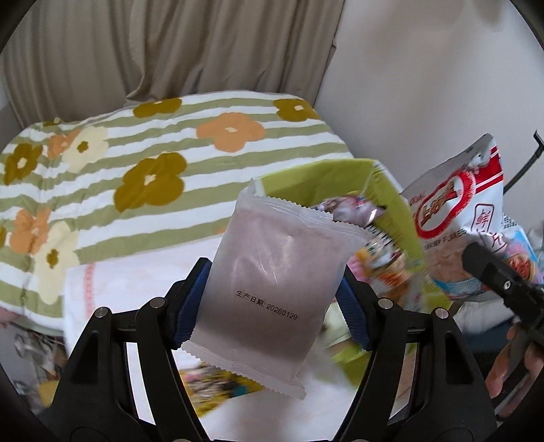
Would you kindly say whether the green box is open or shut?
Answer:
The green box is open at the top.
Check whether the green box at column 384, row 190 lies at a greater depth than the spot at column 136, row 282.
Answer:
yes
Distance from the spot at column 136, row 282 to the green box at column 384, row 190?
Answer:
Roughly 49.2 centimeters in a straight line.
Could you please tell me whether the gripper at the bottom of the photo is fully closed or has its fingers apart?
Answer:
It is not fully closed; its black fingers are apart, with a packet between them.
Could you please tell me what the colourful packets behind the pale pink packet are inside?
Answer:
A green box.
